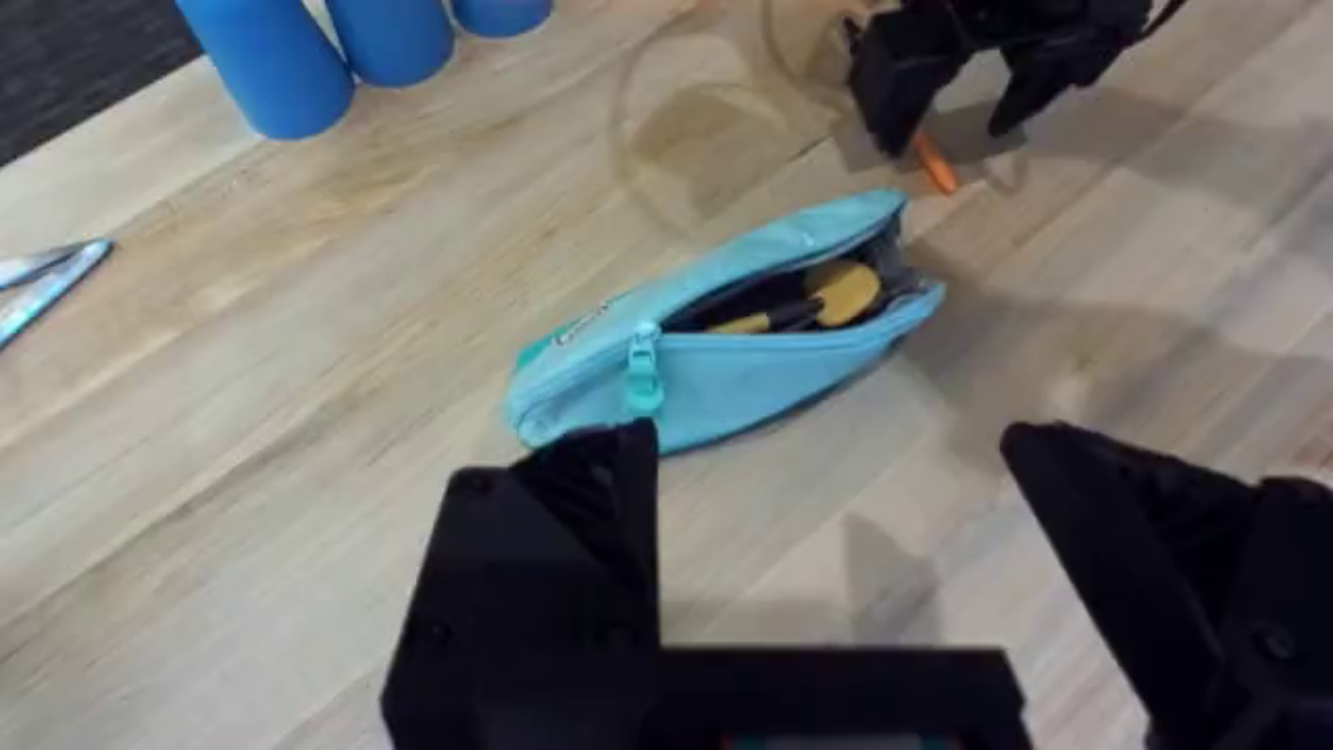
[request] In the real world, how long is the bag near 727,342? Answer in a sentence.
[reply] In real life, the bag near 727,342 is about 232 mm long.
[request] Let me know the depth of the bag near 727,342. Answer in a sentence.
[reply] The bag near 727,342 sits 365 mm from the camera.
